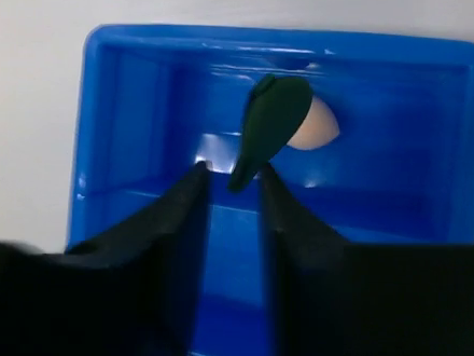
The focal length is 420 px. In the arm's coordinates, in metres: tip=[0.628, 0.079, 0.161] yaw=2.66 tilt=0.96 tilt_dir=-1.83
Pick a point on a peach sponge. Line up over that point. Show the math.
Peach sponge: at (318, 128)
Where the gripper would land: (303, 157)
Gap right in the image ≈ 0.014 m
Gap up in the image ≈ 0.018 m
Image right, in the arm's axes = (cos(yaw), sin(yaw)) = (cos(2.66), sin(2.66)) = (-0.886, 0.463)
Image up, in the arm's axes = (-sin(yaw), cos(yaw)) = (-0.463, -0.886)
Move = gap right · image right + gap up · image up = 0.014 · (-0.886, 0.463) + 0.018 · (-0.463, -0.886) = (-0.021, -0.009) m
Goal = tip + move = (0.628, 0.079) + (-0.021, -0.009) = (0.607, 0.070) m
Distance to move = √((-0.021)² + (-0.009)²) = 0.023 m
Lined up already (within 0.02 m)? 0.023 ≥ 0.02, so no
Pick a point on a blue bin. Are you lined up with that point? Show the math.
Blue bin: at (100, 131)
Where the gripper would land: (303, 157)
Gap right in the image ≈ -0.098 m
Gap up in the image ≈ 0.015 m
Image right, in the arm's axes = (cos(yaw), sin(yaw)) = (cos(2.66), sin(2.66)) = (-0.886, 0.463)
Image up, in the arm's axes = (-sin(yaw), cos(yaw)) = (-0.463, -0.886)
Move = gap right · image right + gap up · image up = -0.098 · (-0.886, 0.463) + 0.015 · (-0.463, -0.886) = (0.080, -0.059) m
Goal = tip + move = (0.628, 0.079) + (0.080, -0.059) = (0.708, 0.020) m
Distance to move = √(0.080² + (-0.059)²) = 0.099 m
Lined up (within 0.02 m)? 0.099 ≥ 0.02, so no
